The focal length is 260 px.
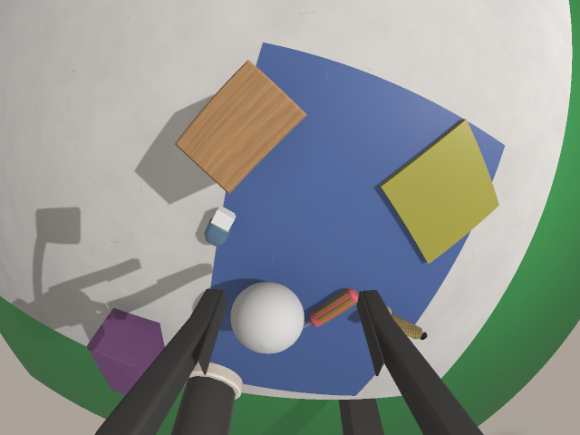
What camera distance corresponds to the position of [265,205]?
214mm

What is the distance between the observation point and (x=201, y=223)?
221 millimetres

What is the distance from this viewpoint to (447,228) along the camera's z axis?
0.713 ft

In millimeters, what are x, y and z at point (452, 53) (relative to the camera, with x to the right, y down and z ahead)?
(141, -142, 159)

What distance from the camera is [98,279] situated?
0.825 feet

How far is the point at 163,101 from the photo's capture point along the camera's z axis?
0.179 metres

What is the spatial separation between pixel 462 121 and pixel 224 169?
200mm

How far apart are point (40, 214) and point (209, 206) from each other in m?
0.249

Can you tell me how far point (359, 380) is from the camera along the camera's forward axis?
0.320 meters

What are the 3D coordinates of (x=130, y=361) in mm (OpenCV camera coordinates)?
(-173, 155, 210)

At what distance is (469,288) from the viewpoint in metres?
0.256

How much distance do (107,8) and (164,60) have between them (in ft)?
0.319

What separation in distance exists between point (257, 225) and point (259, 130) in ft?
0.348

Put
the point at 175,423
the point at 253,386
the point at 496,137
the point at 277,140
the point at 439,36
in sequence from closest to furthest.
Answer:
the point at 277,140
the point at 439,36
the point at 496,137
the point at 175,423
the point at 253,386

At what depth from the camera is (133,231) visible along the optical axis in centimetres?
22.5

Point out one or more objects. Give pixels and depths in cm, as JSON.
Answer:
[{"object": "screwdriver", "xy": [333, 307], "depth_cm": 24.0}, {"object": "plug", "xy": [219, 227], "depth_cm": 20.8}, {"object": "tile", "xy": [443, 191], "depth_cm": 20.3}, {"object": "block", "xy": [239, 126], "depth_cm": 12.9}, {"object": "ball", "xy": [267, 317], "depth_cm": 19.0}, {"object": "box", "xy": [125, 348], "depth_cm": 22.2}]

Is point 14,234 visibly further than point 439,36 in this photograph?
Yes

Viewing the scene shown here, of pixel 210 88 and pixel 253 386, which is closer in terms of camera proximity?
pixel 210 88
